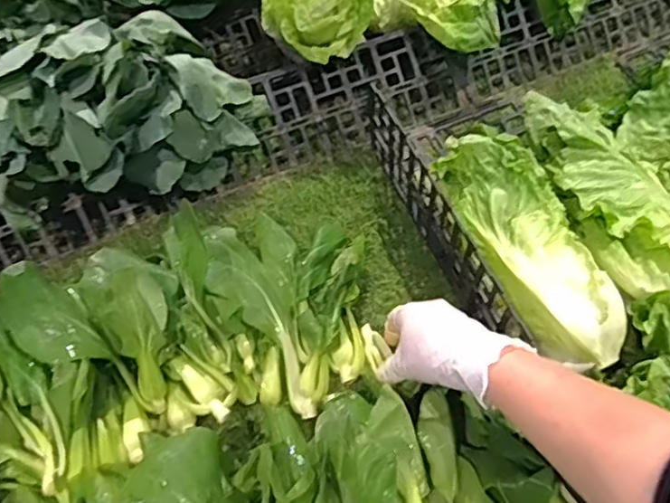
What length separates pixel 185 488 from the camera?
43.8 cm

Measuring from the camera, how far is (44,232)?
645mm

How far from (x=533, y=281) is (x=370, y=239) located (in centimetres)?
18.9

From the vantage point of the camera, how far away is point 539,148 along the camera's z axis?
59.7 centimetres

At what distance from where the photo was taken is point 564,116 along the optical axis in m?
0.578

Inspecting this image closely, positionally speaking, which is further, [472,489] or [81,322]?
[81,322]

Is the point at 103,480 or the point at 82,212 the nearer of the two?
the point at 103,480

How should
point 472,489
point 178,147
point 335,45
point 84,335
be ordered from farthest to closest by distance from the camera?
point 335,45
point 178,147
point 84,335
point 472,489

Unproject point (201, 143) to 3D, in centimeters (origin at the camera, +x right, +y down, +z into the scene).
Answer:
(-13.5, -10.9, 62.2)

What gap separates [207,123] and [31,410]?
30.9cm

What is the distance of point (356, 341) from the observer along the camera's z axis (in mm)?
559

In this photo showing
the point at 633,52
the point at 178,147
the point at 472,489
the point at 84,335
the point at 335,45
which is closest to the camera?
the point at 472,489

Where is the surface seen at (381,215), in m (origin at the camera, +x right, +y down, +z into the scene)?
(0.050, -0.038, 0.653)

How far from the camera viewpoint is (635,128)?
63.2cm

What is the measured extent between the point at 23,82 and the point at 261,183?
0.251 metres

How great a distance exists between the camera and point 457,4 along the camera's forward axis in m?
0.663

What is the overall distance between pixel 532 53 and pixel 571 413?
0.521 meters

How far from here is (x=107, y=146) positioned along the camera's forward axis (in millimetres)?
547

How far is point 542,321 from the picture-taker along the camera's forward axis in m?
0.510

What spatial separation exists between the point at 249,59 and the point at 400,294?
44.3 centimetres

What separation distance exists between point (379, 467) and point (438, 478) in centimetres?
6.6

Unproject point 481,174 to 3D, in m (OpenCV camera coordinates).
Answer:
(0.135, -0.071, 0.559)

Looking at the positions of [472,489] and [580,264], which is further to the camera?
[580,264]
